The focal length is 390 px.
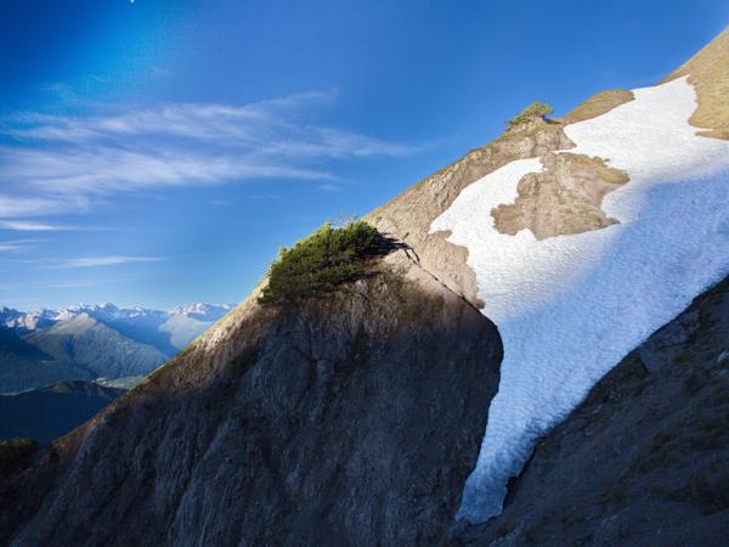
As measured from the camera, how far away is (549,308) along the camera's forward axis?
24531 millimetres

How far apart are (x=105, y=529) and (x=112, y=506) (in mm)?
1245

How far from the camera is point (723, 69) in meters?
48.9

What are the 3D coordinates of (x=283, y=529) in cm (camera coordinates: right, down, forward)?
(-426, 1347, 2050)

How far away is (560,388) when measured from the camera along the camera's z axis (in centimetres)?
1922

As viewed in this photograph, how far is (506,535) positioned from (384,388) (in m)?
11.0

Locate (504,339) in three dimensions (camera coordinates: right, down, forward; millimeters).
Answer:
(8655, 4084, 24000)

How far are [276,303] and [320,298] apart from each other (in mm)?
3460

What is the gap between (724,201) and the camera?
25.6m

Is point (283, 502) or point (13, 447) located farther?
point (13, 447)

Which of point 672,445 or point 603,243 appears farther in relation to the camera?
point 603,243

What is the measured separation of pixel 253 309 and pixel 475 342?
16759mm

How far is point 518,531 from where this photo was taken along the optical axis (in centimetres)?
1248

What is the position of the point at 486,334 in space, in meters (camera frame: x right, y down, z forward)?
(7.76, 3.90, 24.72)

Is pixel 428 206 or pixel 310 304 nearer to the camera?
pixel 310 304

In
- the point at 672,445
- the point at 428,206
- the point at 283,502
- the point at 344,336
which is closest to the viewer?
the point at 672,445

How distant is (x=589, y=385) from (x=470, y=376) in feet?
20.1

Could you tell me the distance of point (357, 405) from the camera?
23469mm

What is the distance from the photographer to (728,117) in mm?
37062

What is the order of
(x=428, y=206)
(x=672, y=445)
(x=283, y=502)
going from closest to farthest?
(x=672, y=445)
(x=283, y=502)
(x=428, y=206)

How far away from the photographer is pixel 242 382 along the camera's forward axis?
86.6ft

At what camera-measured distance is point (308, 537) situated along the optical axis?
64.9ft

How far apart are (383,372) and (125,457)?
18418 millimetres
